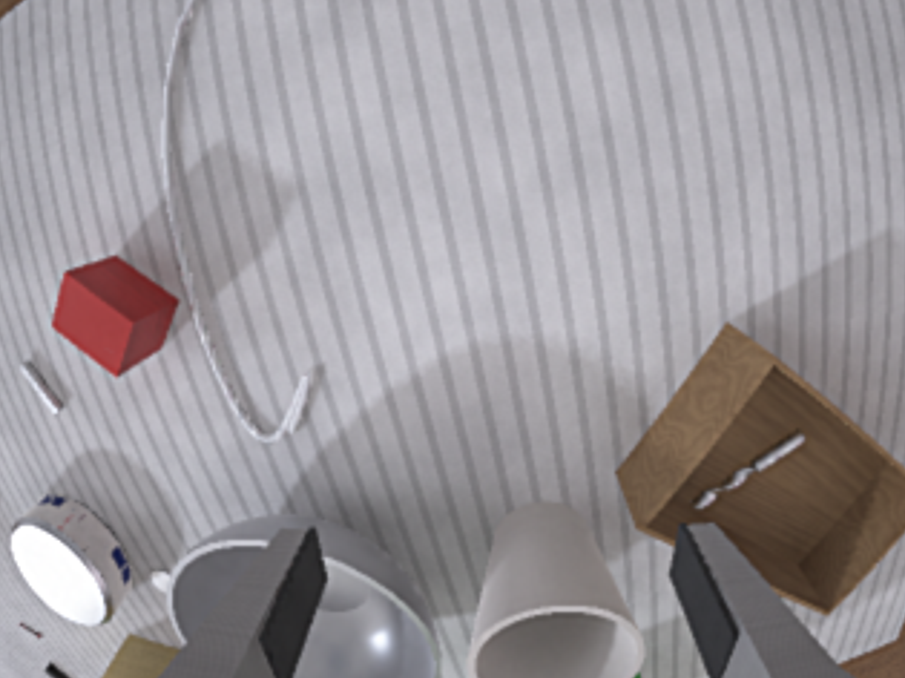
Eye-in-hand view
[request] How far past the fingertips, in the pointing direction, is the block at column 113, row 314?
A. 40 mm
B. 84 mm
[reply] B.
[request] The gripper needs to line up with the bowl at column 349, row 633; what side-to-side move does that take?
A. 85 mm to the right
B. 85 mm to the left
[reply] B.
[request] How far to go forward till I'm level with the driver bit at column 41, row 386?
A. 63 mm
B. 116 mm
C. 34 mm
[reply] B.
